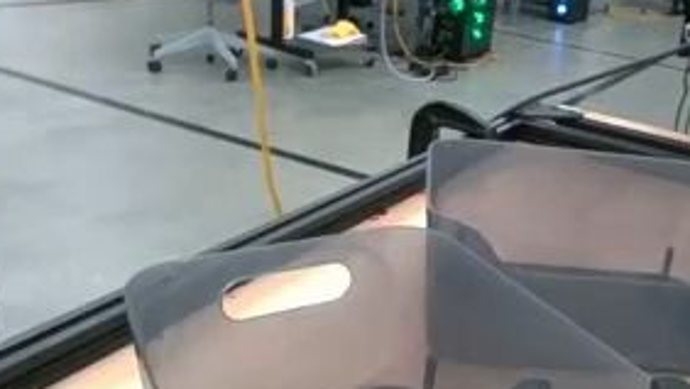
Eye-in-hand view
Distance, the spot at <346, 121> to the spot at <568, 329>? Use cm. Number only. 363
What's the z-distance of the spot at <356, 118> from the camera? Use cm. Number only. 390
Does the spot at <292, 57> appear closer to the camera than the spot at <568, 329> in this picture? no
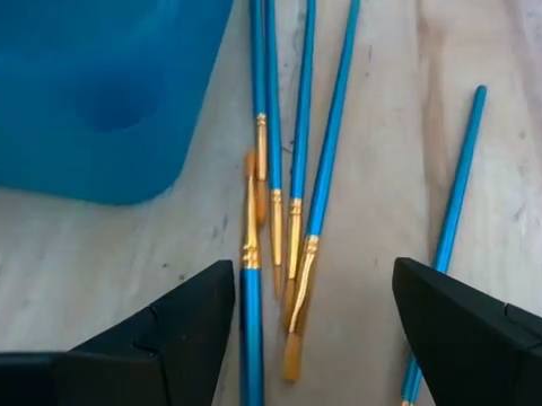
Distance, the spot at <381, 387> to the spot at <404, 289>? Use cm. Number only. 3
What's the z-distance of the spot at <404, 289> from the camera? Use cm. Number only. 10
Does the spot at <165, 55> appear closer to the camera than the spot at <6, 192> in this picture? yes
